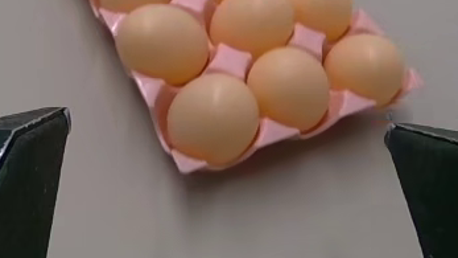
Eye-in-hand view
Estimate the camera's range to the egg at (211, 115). 220mm.
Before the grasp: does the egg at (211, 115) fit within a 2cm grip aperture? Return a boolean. False
